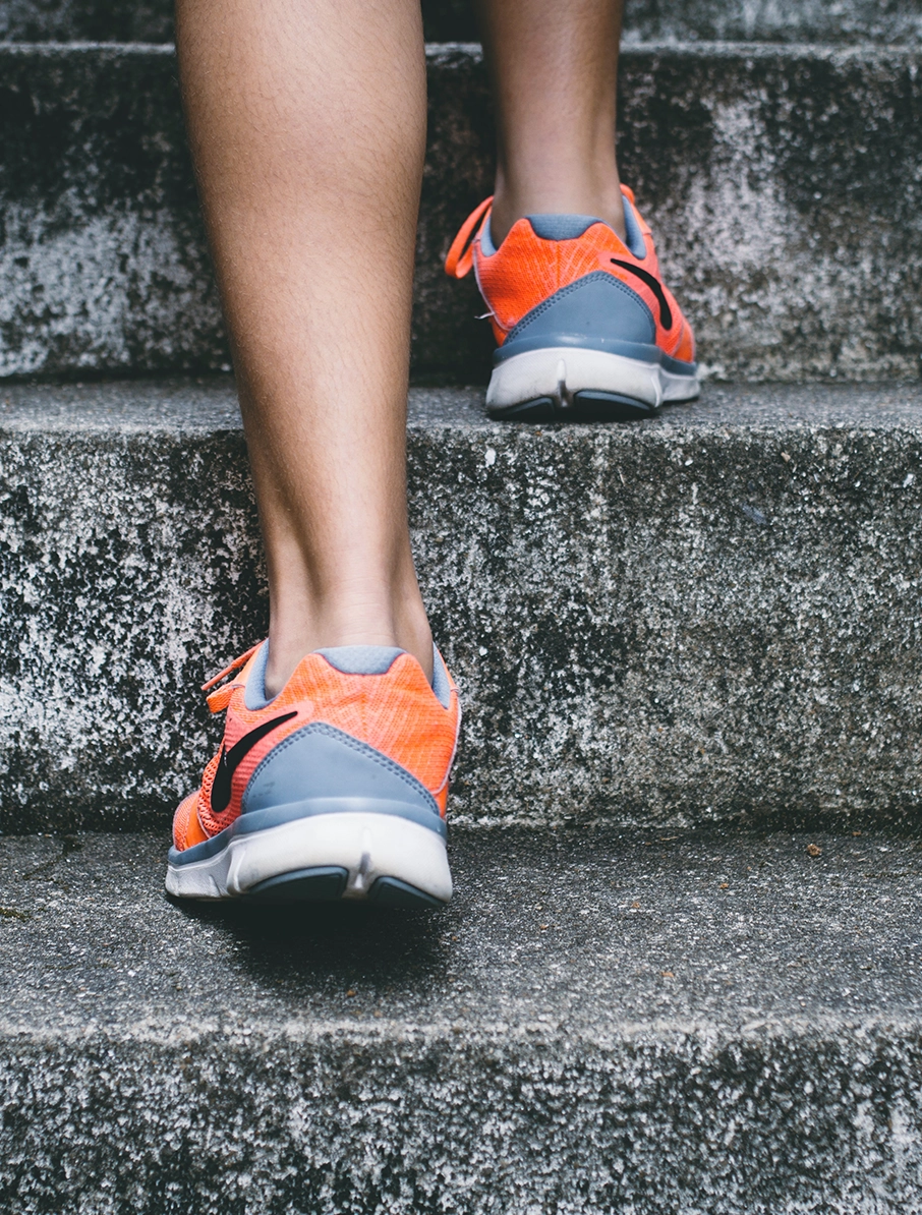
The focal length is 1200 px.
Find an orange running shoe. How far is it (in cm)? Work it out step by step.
Pixel: (325, 784)
Endpoints: (169, 890), (456, 691)
Apparent span = sqrt((456 - 169)**2 + (890 - 691)**2) = 349 px
Real span ~ 12.9 cm
Distance from the camera = focal length * real span / apparent span = 1200 * 12.9 / 349 = 44.4 cm
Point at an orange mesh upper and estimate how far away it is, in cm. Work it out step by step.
Pixel: (346, 709)
Endpoints: (176, 812), (456, 695)
Apparent span = sqrt((456 - 176)**2 + (812 - 695)**2) = 303 px
Real span ~ 11.5 cm
Distance from the camera = focal length * real span / apparent span = 1200 * 11.5 / 303 = 45.5 cm
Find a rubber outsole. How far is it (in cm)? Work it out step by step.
Pixel: (322, 863)
Endpoints: (167, 870), (446, 858)
Apparent span = sqrt((446 - 167)**2 + (870 - 858)**2) = 279 px
Real span ~ 9.9 cm
Distance from the camera = focal length * real span / apparent span = 1200 * 9.9 / 279 = 42.6 cm
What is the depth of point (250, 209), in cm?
48.1
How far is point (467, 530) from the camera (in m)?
0.58
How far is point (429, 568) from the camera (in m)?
0.58
